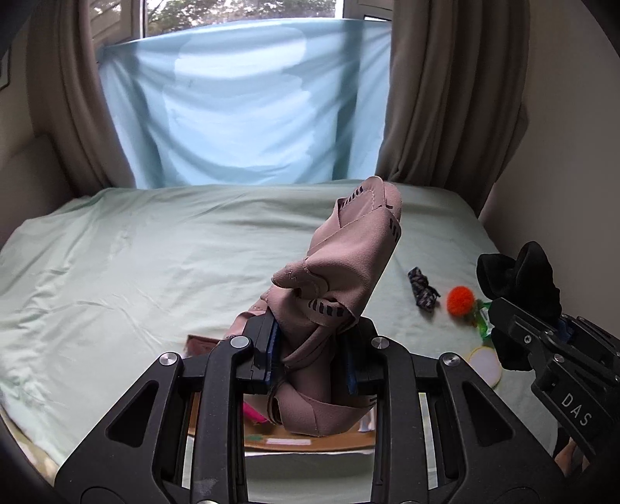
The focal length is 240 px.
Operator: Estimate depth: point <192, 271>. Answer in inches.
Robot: 20 in.
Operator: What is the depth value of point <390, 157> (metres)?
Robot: 0.72 m.
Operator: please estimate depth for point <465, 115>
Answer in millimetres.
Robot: 589 mm.
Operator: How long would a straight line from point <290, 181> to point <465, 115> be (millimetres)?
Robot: 753 mm.
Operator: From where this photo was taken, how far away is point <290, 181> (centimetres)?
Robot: 99 cm.
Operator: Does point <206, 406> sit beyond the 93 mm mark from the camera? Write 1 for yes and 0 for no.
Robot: 0
